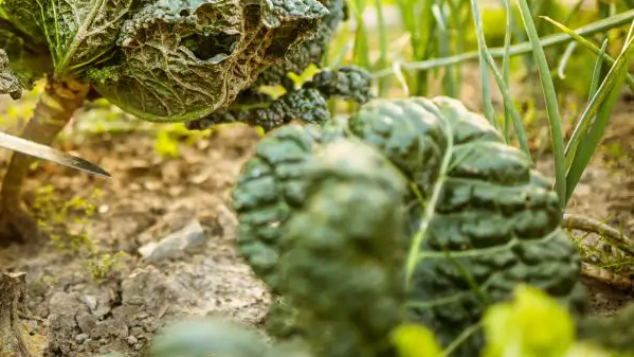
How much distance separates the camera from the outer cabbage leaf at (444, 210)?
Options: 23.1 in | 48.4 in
23.1 in

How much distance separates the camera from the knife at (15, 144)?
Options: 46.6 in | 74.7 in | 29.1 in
29.1 in

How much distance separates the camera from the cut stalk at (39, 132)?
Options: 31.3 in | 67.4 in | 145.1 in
31.3 in

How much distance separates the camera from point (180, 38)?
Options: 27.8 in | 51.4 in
27.8 in

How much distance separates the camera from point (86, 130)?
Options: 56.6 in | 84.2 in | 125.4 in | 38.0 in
38.0 in

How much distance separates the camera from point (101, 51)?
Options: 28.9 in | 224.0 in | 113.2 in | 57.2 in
28.9 in

